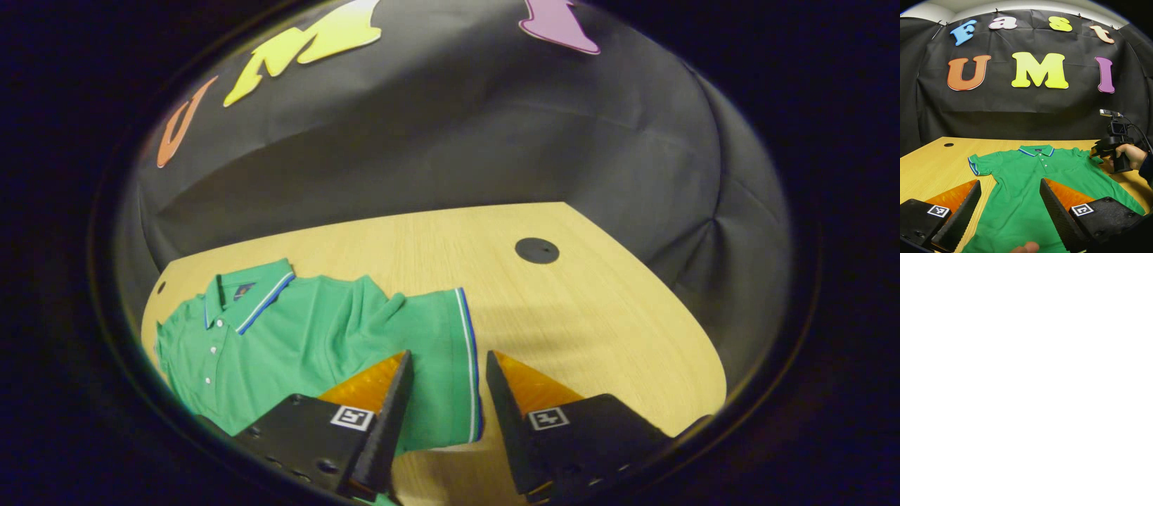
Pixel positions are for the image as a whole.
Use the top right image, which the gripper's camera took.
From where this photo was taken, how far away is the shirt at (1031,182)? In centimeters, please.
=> around 28 cm
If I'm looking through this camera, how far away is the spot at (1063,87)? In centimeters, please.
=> around 59 cm
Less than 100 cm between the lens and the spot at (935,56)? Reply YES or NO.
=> YES
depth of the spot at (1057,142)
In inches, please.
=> around 24 in
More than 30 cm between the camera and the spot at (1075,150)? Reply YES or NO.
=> YES
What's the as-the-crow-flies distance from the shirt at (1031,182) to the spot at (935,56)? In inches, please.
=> around 40 in
